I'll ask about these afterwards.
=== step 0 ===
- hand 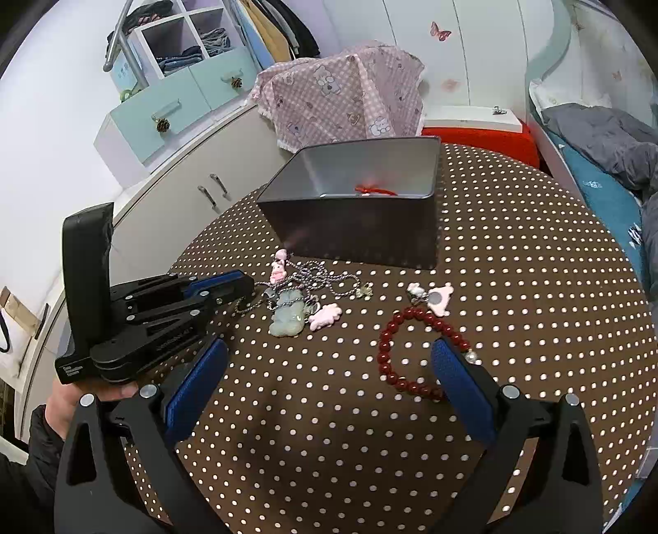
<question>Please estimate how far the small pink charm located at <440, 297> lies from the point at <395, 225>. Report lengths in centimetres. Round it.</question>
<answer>Around 6 centimetres.</answer>
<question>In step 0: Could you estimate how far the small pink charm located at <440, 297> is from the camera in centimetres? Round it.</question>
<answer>Approximately 16 centimetres.</answer>
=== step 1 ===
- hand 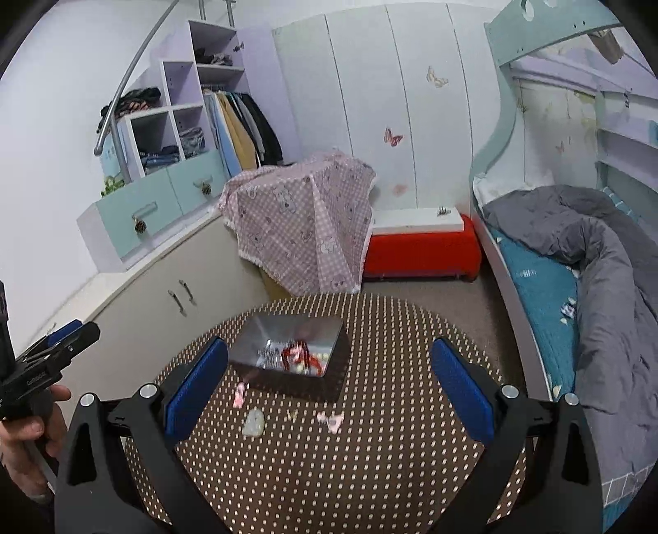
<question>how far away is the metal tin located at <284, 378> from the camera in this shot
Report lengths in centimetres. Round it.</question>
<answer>Maybe 28 centimetres.</answer>
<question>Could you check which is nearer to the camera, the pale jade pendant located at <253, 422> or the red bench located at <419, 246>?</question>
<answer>Closer: the pale jade pendant</answer>
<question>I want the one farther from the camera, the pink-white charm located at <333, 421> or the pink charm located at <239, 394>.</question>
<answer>The pink charm is the more distant one.</answer>
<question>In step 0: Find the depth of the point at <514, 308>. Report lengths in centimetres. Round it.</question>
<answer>Its depth is about 14 centimetres.</answer>
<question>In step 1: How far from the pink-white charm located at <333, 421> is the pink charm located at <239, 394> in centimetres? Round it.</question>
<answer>They're about 14 centimetres apart.</answer>
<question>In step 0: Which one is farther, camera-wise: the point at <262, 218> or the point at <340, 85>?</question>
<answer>the point at <340, 85></answer>
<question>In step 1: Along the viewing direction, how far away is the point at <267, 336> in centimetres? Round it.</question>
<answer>I'd say 39 centimetres.</answer>
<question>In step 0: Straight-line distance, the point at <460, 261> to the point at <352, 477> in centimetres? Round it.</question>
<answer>It's about 17 centimetres.</answer>
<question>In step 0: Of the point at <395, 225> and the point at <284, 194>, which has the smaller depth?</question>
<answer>It looks like the point at <395, 225> is nearer.</answer>
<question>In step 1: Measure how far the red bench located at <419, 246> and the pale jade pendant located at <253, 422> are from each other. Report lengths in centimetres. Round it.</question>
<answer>Roughly 133 centimetres.</answer>
